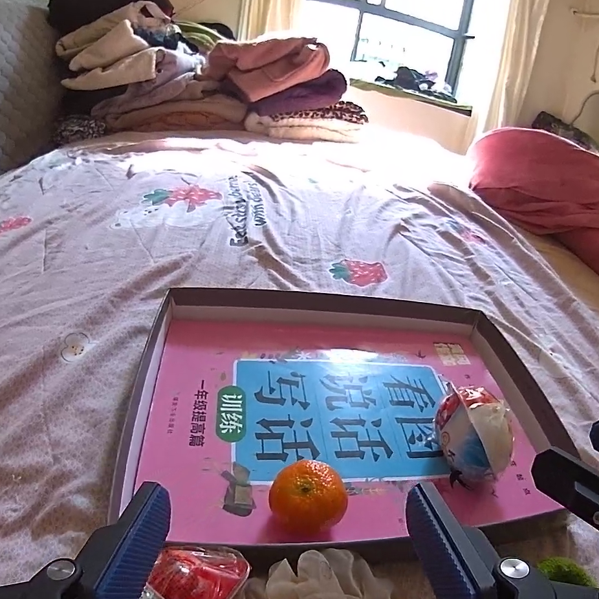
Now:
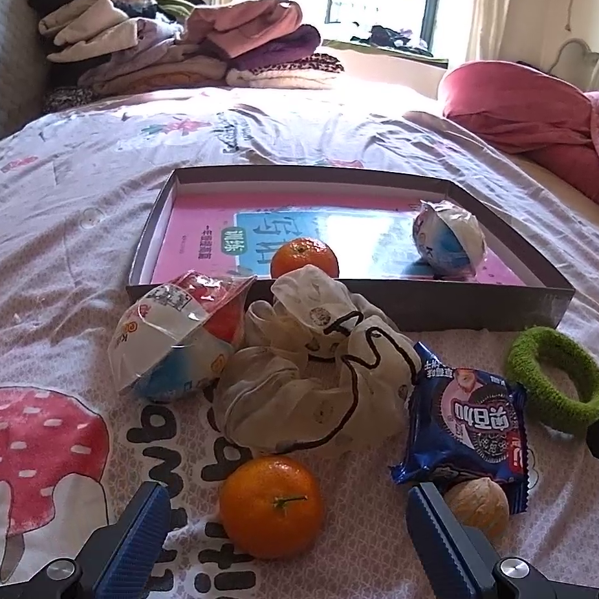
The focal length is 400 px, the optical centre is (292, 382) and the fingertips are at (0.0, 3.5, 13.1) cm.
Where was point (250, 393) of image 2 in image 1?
out of view
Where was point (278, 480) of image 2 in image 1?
out of view
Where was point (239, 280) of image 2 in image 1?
[236, 574]
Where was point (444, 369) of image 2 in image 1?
out of view
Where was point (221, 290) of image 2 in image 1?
[213, 593]
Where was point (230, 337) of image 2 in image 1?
out of view
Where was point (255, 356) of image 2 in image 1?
out of view
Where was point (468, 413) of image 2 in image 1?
out of view
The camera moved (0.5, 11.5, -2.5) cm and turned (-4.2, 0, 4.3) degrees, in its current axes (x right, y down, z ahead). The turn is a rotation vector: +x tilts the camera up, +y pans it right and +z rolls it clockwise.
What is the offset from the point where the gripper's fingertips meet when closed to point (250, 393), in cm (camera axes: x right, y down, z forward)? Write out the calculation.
Same point in image 1: out of view, so can't triangulate
Estimated depth ~ 15.5 cm
Right of the camera = (x - centre x) * depth / focal length = (250 - 292) * 15.5 / 400 = -1.6 cm
Down from the camera = (y - centre y) * depth / focal length = (393 - 382) * 15.5 / 400 = 0.4 cm
From the fingertips = (right, down, depth) - fingertips = (-1.6, 0.4, 15.5) - (0.0, 3.5, 13.1) = (-1.6, -3.1, 2.4) cm
Between the fingers? no
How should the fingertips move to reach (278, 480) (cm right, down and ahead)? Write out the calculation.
Same point in image 1: out of view, so can't triangulate
Estimated depth ~ 13.7 cm
Right of the camera = (x - centre x) * depth / focal length = (278 - 292) * 13.7 / 400 = -0.5 cm
Down from the camera = (y - centre y) * depth / focal length = (480 - 382) * 13.7 / 400 = 3.4 cm
From the fingertips = (right, down, depth) - fingertips = (-0.5, 3.4, 13.7) - (0.0, 3.5, 13.1) = (-0.5, -0.1, 0.6) cm
Between the fingers? maybe
